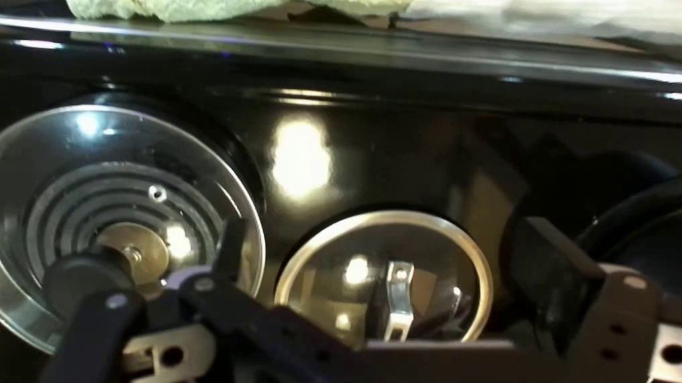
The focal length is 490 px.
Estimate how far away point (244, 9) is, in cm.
38.5
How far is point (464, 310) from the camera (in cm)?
41.2
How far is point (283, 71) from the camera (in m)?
0.32
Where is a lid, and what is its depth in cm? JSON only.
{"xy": [386, 279], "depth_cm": 37.2}
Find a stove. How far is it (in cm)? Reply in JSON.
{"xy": [386, 139], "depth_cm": 35.0}
